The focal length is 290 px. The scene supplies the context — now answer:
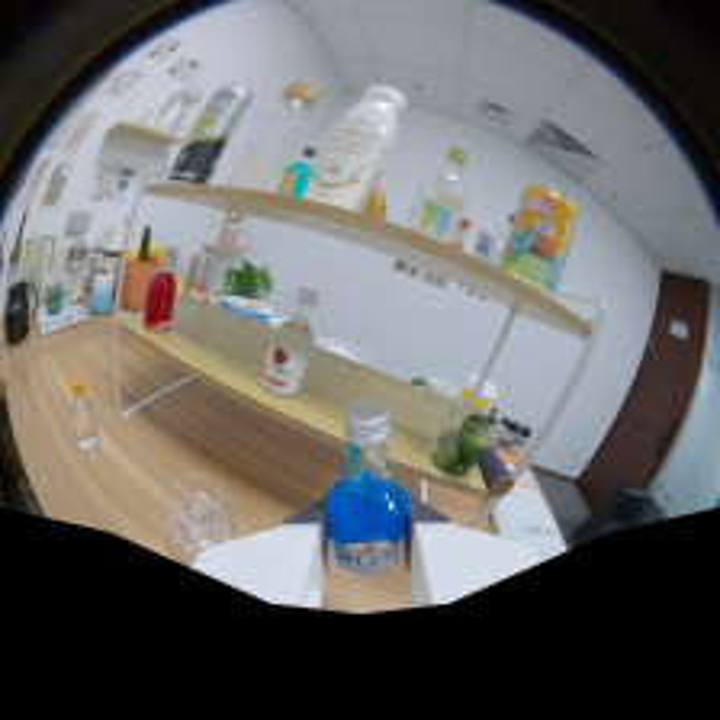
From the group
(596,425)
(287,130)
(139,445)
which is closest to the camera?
(287,130)

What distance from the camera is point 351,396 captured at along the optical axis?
306 mm

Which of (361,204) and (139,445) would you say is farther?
(139,445)

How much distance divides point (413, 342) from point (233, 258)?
4.539ft

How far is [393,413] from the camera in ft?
1.001

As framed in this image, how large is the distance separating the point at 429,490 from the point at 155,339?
0.465 metres

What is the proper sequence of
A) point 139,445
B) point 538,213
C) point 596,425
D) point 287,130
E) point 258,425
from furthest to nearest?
point 596,425
point 258,425
point 139,445
point 287,130
point 538,213

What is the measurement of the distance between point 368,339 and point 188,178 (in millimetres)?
1923

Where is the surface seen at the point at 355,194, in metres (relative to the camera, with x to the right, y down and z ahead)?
(-0.004, -0.134, 0.196)

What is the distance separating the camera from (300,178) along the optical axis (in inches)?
11.58

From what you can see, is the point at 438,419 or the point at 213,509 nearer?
the point at 213,509

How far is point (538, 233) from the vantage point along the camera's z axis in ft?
0.546

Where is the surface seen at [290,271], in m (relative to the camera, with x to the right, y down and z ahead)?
(-0.540, -0.705, 2.067)

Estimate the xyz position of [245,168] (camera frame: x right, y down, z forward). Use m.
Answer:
(-0.107, -0.182, 0.200)

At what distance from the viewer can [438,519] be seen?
0.315 feet

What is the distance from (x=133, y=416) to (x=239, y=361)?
0.237m

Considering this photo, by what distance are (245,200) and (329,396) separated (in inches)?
8.12

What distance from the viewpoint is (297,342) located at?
233 millimetres

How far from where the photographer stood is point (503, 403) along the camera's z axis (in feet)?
6.722

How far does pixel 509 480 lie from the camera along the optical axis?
0.162 metres

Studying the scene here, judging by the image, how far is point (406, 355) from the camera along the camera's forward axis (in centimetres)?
209.2

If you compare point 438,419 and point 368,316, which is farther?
point 368,316

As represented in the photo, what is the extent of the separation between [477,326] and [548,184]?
1.397 m
